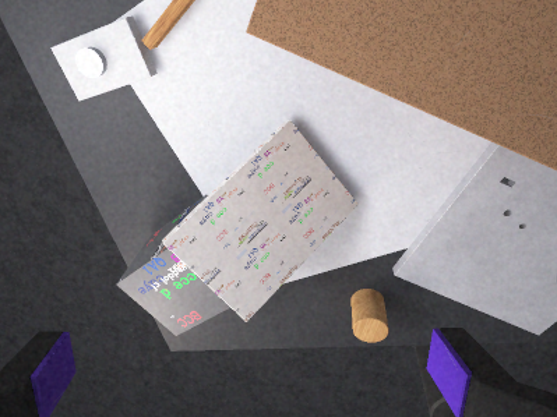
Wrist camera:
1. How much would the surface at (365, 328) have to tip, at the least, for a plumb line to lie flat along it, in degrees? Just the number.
89
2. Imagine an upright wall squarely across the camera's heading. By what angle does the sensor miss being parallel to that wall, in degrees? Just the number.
58
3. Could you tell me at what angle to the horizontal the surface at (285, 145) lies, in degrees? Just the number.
36
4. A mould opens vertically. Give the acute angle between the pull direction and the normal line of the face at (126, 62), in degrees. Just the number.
0
